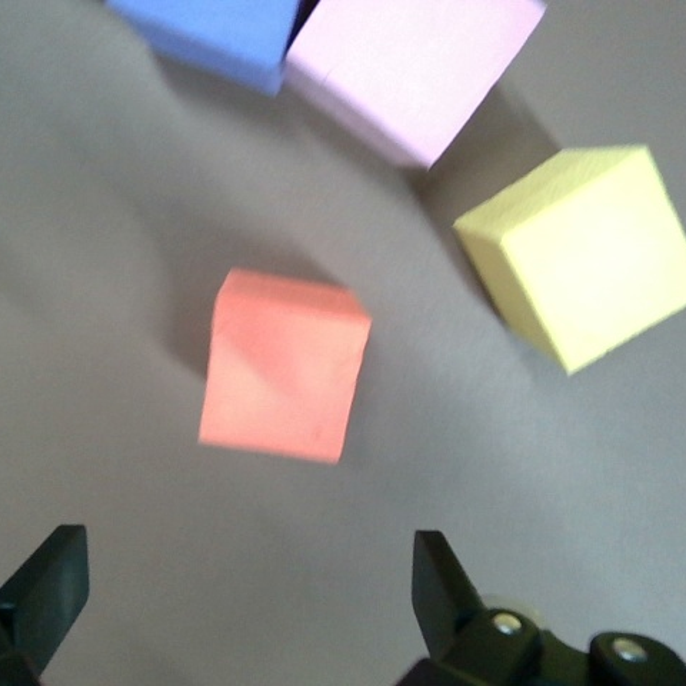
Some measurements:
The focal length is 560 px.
If I tell a helper to swap the orange block near (289, 339) with the pink block near (400, 70), in which direction would they carry the orange block near (289, 339) across the image, right or left? Return JSON. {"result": "right"}
Turning the camera which way, left or right, would succeed in moving the yellow block near (582, 253) toward the centre of the frame? Return JSON. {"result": "right"}
Which side of the orange block near (289, 339) is the pink block near (400, 70) not on, left or right? Return JSON. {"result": "left"}
